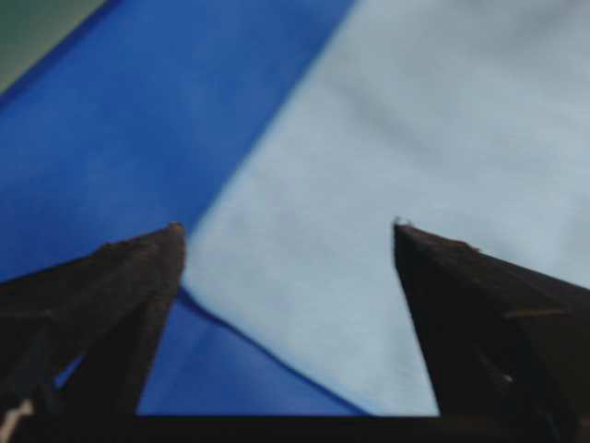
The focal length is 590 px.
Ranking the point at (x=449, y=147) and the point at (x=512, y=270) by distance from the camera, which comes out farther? The farther one is the point at (x=449, y=147).
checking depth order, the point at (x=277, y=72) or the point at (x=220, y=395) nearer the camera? It's the point at (x=220, y=395).
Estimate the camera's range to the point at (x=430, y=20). That's 34.2cm.
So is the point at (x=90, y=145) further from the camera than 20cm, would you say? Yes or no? yes
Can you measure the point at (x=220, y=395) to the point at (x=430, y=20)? Straight line: 24.1cm.
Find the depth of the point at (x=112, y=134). Maybe 30.0cm.
